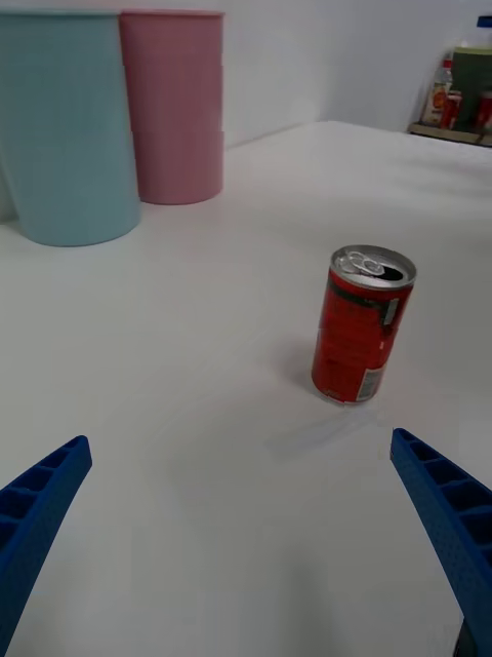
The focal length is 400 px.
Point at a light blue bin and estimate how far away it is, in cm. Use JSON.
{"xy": [67, 149], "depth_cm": 41.6}
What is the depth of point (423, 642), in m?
0.18
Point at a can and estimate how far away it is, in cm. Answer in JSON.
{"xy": [364, 302], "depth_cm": 23.8}
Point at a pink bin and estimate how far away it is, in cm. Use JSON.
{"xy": [173, 74], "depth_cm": 48.3}
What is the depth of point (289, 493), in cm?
23.7
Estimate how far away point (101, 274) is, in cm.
43.5
